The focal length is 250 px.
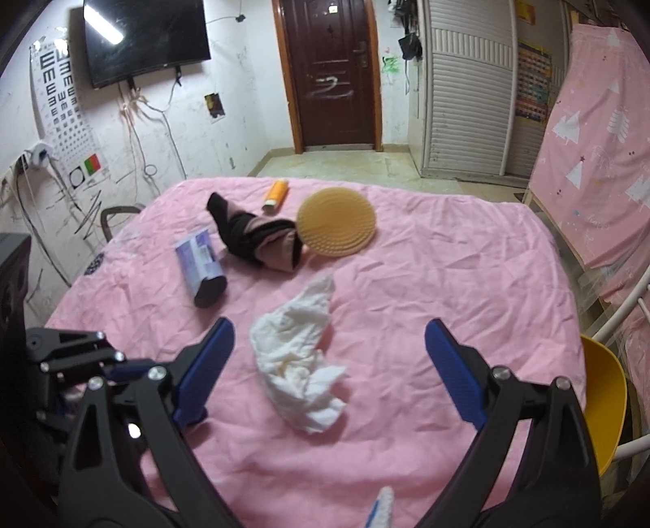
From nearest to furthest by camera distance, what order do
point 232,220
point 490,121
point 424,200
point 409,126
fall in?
point 232,220 < point 424,200 < point 490,121 < point 409,126

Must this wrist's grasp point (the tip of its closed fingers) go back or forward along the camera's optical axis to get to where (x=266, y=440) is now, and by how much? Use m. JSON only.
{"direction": "back", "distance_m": 0.021}

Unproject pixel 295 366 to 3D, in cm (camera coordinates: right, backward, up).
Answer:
(-1.8, -12.6, -6.0)

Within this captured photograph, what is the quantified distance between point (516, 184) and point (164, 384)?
2.474 metres

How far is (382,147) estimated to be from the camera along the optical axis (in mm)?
2329

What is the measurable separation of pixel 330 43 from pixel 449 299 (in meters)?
2.497

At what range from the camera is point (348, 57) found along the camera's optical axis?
176.4 cm

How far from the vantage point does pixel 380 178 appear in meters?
1.899

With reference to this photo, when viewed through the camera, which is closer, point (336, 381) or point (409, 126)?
point (336, 381)

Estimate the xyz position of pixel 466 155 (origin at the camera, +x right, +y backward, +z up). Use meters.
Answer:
(1.096, -1.674, 0.804)

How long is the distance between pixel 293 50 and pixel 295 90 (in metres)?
0.438

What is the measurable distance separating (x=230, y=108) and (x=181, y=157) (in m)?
0.747

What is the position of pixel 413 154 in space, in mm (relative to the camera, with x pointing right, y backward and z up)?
(776, -2089, 934)

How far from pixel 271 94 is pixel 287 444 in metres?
2.632

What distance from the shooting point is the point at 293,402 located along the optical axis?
113mm

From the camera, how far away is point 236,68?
157.3cm

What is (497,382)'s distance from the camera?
0.198 ft

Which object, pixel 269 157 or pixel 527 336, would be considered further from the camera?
pixel 269 157

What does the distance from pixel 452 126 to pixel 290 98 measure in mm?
1517

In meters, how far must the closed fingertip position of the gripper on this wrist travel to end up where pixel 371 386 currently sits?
0.046

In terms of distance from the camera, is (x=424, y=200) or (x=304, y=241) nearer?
(x=304, y=241)

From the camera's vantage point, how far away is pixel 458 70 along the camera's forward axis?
1.213m

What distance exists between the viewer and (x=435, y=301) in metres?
0.171

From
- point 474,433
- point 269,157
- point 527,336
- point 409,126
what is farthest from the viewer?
point 269,157

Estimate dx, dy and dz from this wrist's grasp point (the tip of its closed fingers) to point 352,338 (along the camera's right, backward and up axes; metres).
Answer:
(0.014, -0.029, -0.017)

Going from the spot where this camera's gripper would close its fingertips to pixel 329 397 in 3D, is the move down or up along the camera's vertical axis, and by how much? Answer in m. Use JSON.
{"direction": "down", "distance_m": 0.040}

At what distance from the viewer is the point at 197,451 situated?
99 mm
